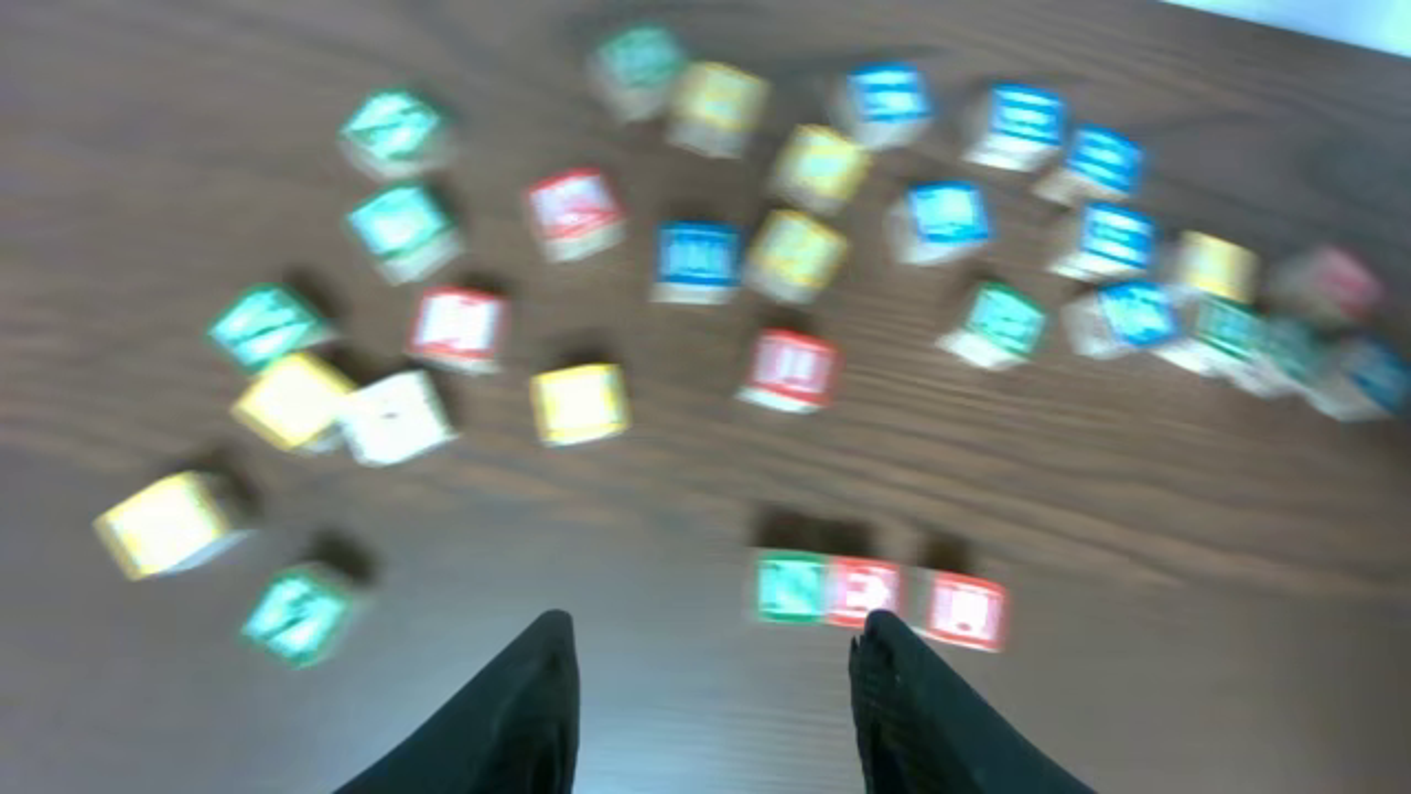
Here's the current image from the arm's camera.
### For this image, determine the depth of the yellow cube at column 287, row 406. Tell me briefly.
It's roughly 29.5 centimetres from the lens.

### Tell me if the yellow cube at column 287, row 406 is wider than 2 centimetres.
yep

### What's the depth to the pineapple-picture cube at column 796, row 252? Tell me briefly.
Approximately 34.1 centimetres.

